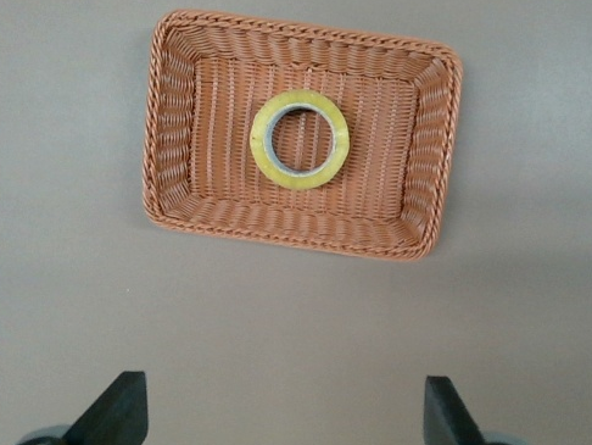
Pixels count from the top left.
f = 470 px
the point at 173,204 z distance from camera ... 0.580m
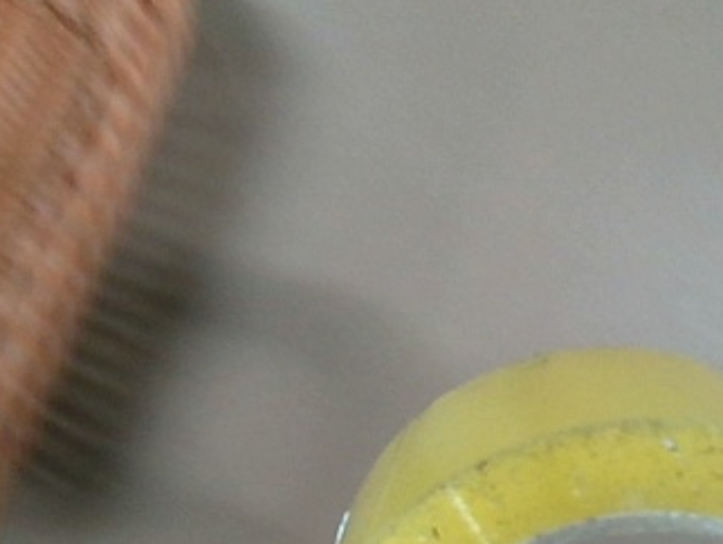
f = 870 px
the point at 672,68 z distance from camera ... 0.324m
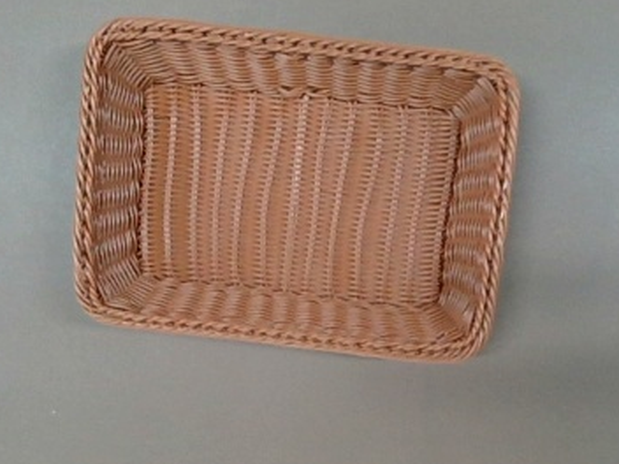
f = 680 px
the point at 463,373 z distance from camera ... 0.609m
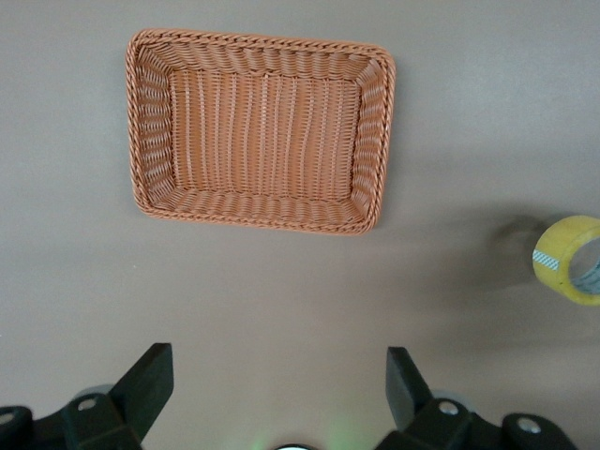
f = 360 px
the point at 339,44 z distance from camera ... 0.447m
